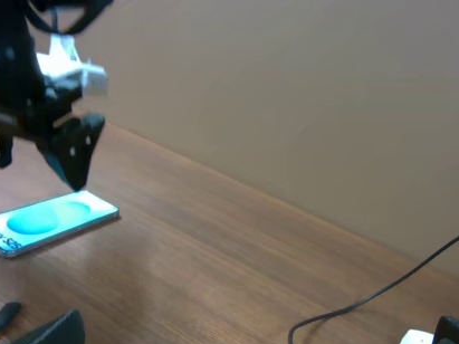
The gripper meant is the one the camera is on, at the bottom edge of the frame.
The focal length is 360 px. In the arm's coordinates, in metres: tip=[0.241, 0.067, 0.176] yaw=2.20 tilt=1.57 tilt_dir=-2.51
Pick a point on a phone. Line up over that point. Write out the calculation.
Phone: pixel (18, 230)
Spot straight below the gripper: below the picture
Error right in the picture ≈ -0.208 m
Error up in the picture ≈ 0.251 m
Picture right, in the arm's axes = (cos(yaw), sin(yaw)) = (cos(2.20), sin(2.20)) = (-0.589, 0.808)
Picture up, in the arm's axes = (-sin(yaw), cos(yaw)) = (-0.808, -0.589)
Move = error right × picture right + error up × picture up = -0.208 × (-0.589, 0.808) + 0.251 × (-0.808, -0.589) = (-0.080, -0.316) m
Target = tip + move = (0.241, 0.067) + (-0.080, -0.316) = (0.161, -0.249) m
Length of the move = √((-0.080)² + (-0.316)²) = 0.326 m
Lined up already (within 0.02 m)? 0.326 ≥ 0.02, so no
